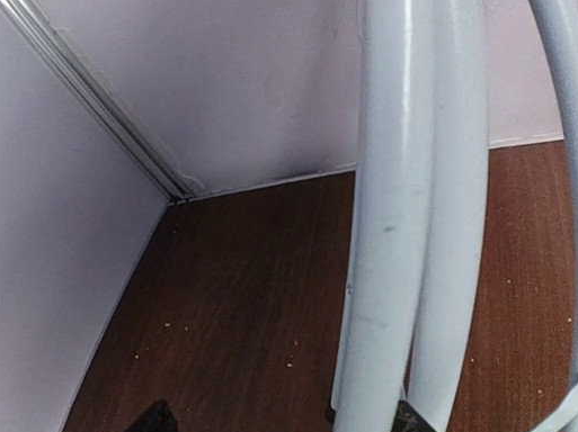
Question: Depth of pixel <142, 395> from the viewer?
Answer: I'd say 381mm.

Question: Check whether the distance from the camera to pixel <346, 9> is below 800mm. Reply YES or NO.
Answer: YES

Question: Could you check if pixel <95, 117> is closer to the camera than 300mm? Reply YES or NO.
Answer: NO

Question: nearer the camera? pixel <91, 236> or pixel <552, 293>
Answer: Pixel <552, 293> is closer.

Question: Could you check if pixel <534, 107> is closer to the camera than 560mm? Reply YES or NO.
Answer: YES

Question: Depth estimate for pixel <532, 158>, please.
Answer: It's about 346mm away.

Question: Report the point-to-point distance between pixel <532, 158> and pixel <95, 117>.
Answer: Looks like 615mm.

